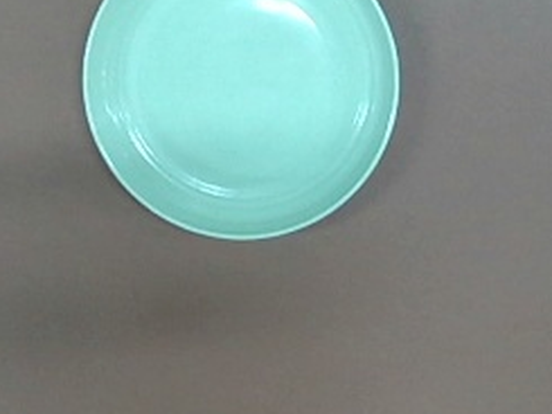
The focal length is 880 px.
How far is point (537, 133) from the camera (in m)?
0.567
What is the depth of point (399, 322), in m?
0.599
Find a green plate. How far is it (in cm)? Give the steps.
Pixel: (242, 79)
Edge pixels: (82, 81), (399, 81)
Span in pixels = 399 − 82 = 317 px
Physical span ≈ 19.9 cm
Distance from the camera = focal length × physical span ÷ span in pixels = 880 × 19.9 ÷ 317 = 55.2 cm
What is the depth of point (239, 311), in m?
0.602
